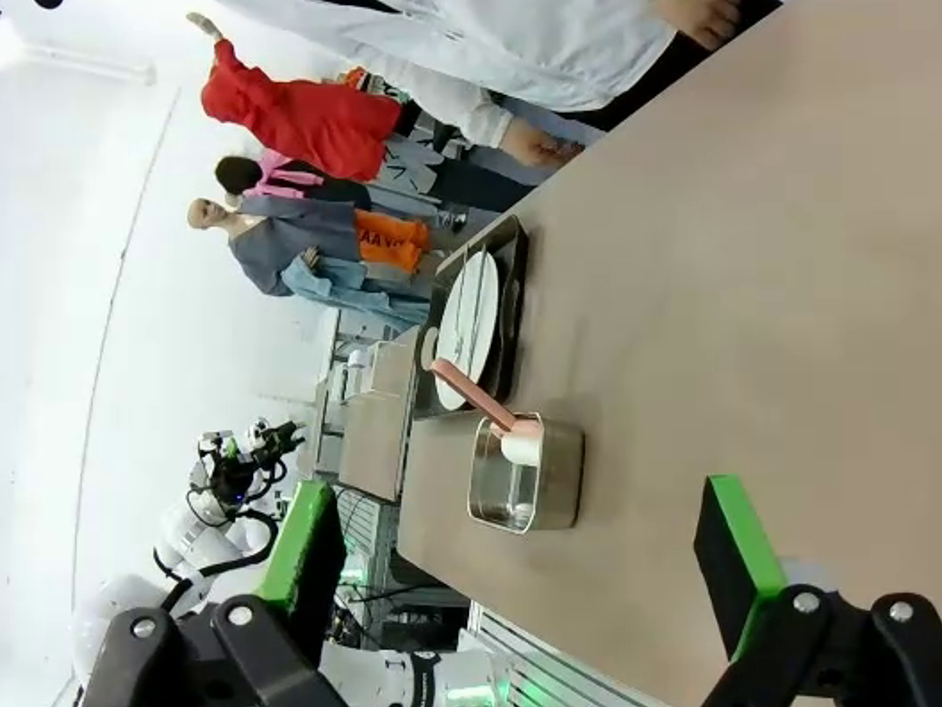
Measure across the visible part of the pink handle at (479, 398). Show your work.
Actual span ≈ 11.0 cm
Edge pixels: (434, 360), (513, 427)
Apparent span = √((513 − 434)² + (427 − 360)²) = 104 px
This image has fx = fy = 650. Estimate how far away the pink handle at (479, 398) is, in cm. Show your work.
Depth = focal length × actual span / apparent span = 650 × 11.0 / 104 = 68.8 cm
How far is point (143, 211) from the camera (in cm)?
431.2
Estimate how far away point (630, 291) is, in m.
0.65
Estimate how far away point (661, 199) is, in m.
0.63
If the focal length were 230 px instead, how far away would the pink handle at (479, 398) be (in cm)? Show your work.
Depth = focal length × actual span / apparent span = 230 × 11.0 / 104 = 24.3 cm
